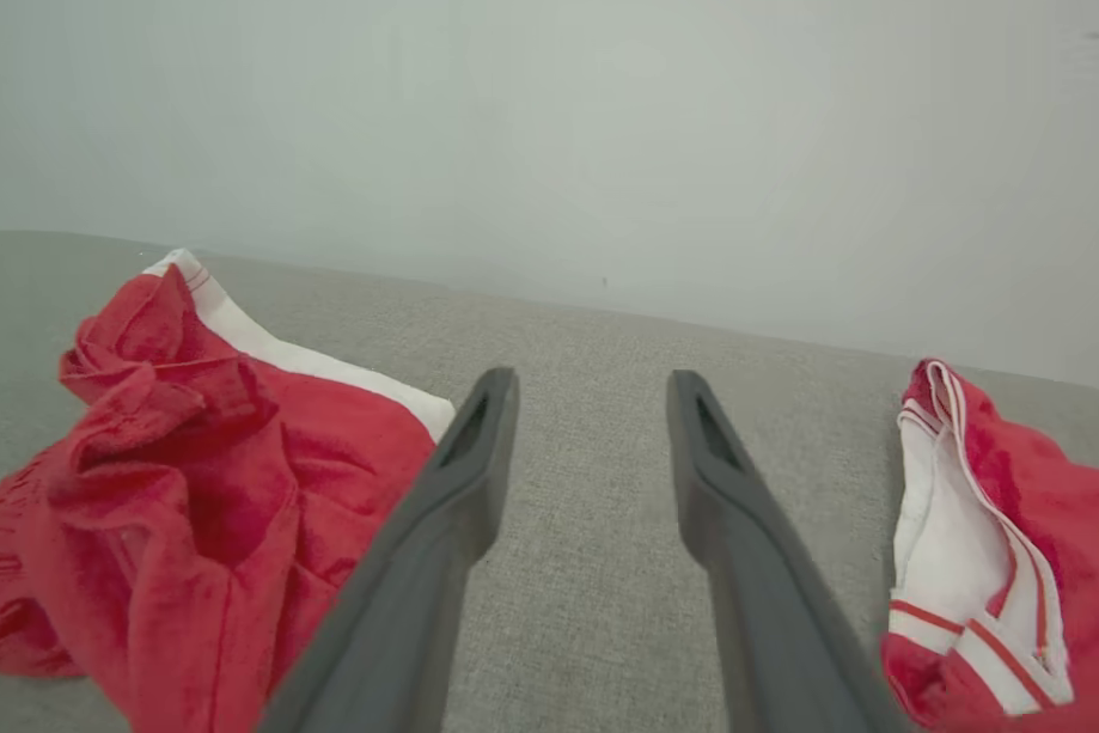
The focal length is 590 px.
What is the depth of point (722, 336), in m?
0.404
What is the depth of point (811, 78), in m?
0.528
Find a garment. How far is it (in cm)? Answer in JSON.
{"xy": [163, 545], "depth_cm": 16.9}
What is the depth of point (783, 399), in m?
0.334
